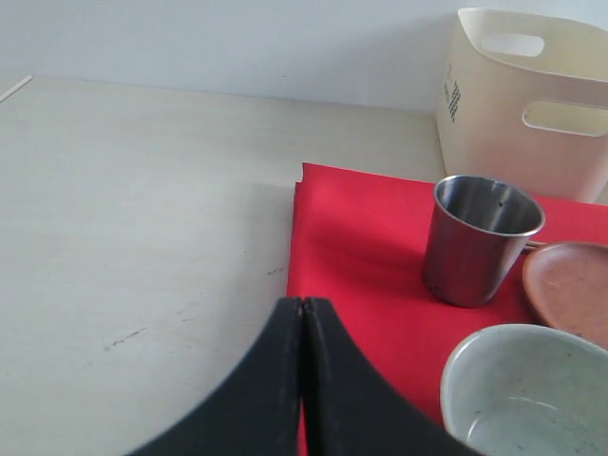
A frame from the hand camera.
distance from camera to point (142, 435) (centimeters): 26.9
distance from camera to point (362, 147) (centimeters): 57.4
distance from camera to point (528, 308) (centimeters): 37.0
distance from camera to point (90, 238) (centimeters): 39.9
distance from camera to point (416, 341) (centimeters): 33.4
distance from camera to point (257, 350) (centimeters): 8.8
